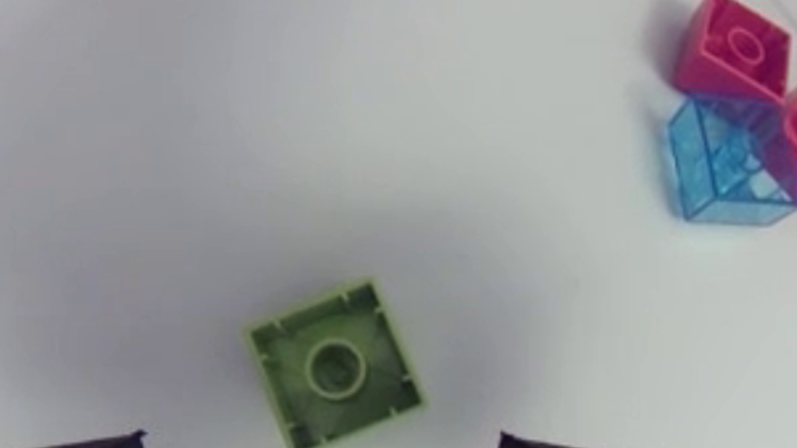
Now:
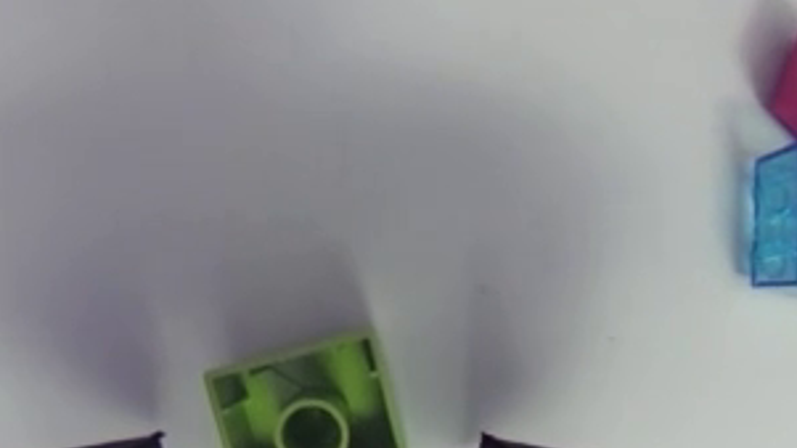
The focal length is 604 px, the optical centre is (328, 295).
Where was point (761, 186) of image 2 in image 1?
[677, 144]
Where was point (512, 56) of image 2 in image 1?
[455, 82]
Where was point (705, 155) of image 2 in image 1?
[625, 129]
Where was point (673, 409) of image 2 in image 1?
[643, 335]
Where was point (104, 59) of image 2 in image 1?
[137, 124]
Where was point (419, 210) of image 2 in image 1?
[400, 205]
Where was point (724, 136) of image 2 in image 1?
[639, 113]
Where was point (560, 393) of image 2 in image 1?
[540, 333]
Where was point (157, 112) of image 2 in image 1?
[184, 159]
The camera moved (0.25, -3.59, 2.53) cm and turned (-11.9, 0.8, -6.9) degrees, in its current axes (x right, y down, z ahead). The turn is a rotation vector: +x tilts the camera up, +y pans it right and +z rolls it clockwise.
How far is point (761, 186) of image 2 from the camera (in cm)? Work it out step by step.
Match in image 1: (677, 144)
Lens distortion: too large to triangulate
Depth by eye ≈ 11.3 cm
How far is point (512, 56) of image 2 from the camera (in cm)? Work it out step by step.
Match in image 1: (455, 82)
Lens distortion: too large to triangulate
Depth by eye ≈ 12.4 cm
